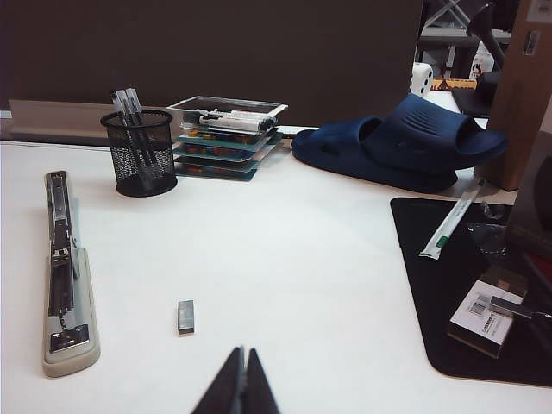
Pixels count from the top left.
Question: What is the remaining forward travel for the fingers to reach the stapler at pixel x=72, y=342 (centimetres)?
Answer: It's 13.2 centimetres.

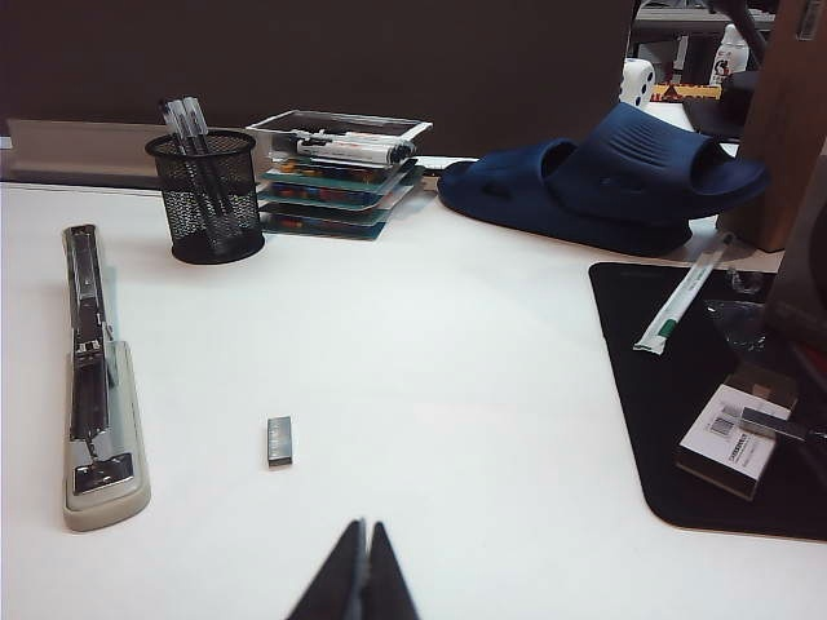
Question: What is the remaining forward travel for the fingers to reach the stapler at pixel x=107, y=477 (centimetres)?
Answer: It's 14.0 centimetres.

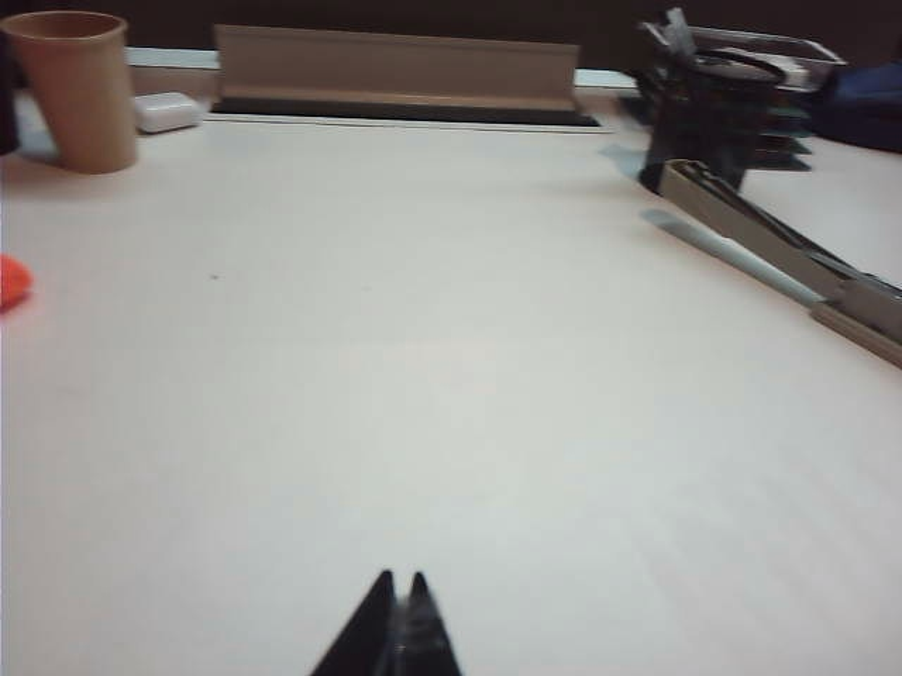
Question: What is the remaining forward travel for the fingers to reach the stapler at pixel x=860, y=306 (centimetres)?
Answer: It's 27.6 centimetres.

